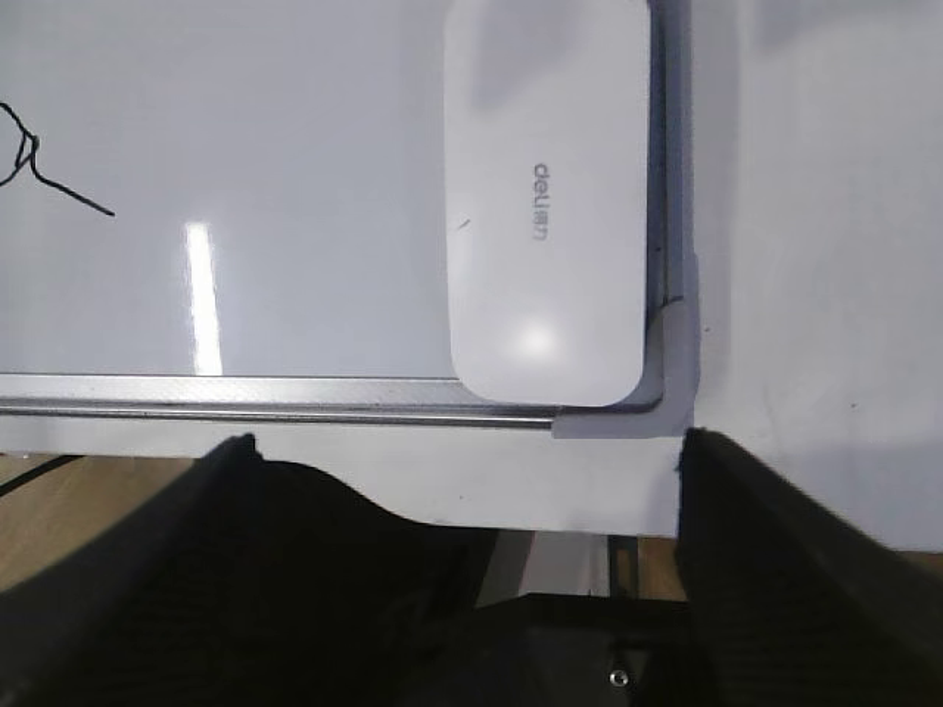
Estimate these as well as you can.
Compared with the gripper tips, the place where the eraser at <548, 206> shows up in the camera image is higher.
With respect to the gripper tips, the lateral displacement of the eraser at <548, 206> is 2.6 centimeters to the right.
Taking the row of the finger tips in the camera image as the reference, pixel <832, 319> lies above it.
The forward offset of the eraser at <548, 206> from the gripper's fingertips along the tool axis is 11.0 centimeters.
